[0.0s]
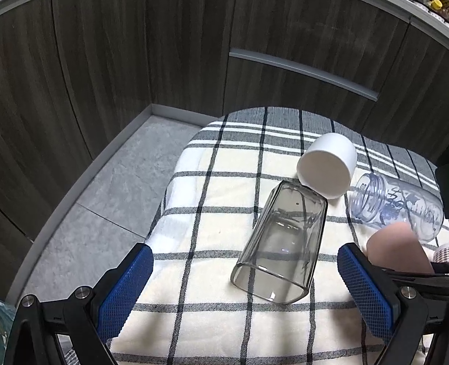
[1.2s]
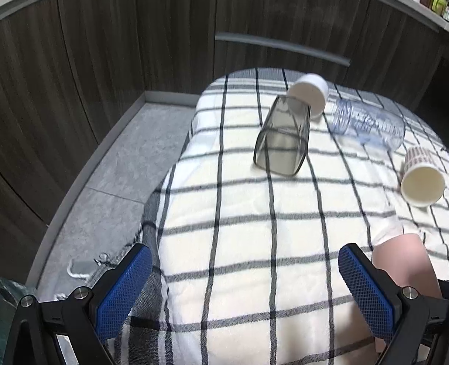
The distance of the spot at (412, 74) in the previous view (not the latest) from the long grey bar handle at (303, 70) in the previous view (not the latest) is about 0.422 m.
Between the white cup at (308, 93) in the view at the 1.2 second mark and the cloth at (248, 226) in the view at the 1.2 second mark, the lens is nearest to the cloth.
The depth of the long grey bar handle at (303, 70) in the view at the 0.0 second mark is 0.710 m.
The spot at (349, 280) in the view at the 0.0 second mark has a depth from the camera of 0.088 m.
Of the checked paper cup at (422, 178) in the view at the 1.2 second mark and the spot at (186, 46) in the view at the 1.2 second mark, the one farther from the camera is the spot at (186, 46) in the view at the 1.2 second mark.
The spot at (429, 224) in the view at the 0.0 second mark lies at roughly 0.191 m from the camera.
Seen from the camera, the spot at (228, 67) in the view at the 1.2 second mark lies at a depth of 0.934 m.
